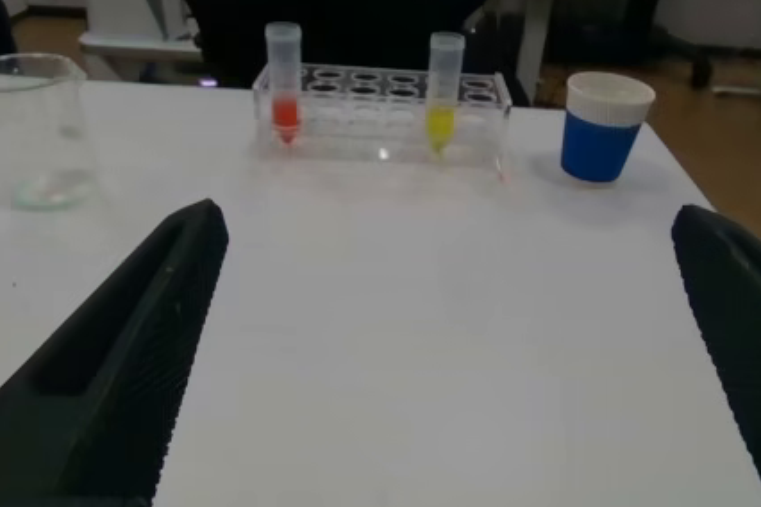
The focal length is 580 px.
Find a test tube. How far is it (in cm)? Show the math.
Pixel: (449, 43)
Edges: (439, 154), (448, 33)
Size in pixels = √((448 - 439)² + (154 - 33)²) = 121 px
Actual size ≈ 11.4 cm
Depth = focal length × actual size / size in pixels = 580 × 11.4 / 121 = 54.6 cm
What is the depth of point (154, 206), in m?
0.49
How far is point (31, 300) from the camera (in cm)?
39.0
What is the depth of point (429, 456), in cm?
31.3
